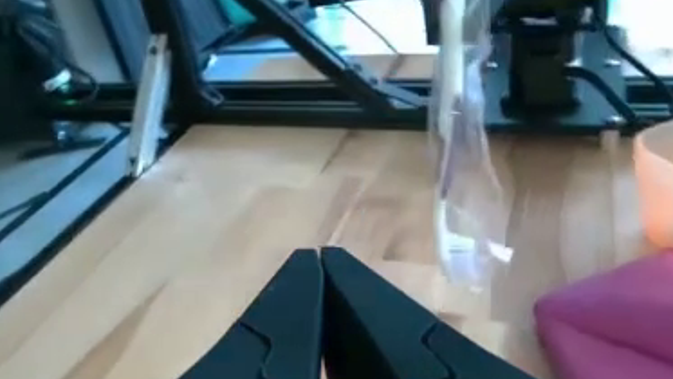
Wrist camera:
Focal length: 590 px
(1) Say the depth of the spot at pixel (592, 27).
Solution: 48.0 centimeters.
(2) Say which is nearer to the lens: the spot at pixel (76, 87) or the spot at pixel (410, 116).
Solution: The spot at pixel (410, 116).
(3) From the camera's point of view, how much farther is the spot at pixel (78, 8) than the spot at pixel (289, 154)?
Solution: 230.5 centimeters.
(4) How far into the scene is the spot at pixel (9, 190), counting from the camera?
Solution: 242.3 centimeters.
(5) Give me the range from the camera to the spot at pixel (341, 300).
Solution: 8.3 centimeters.
(6) Q: distance between the spot at pixel (592, 27) and the spot at pixel (9, 190)?
Solution: 254.6 centimeters.
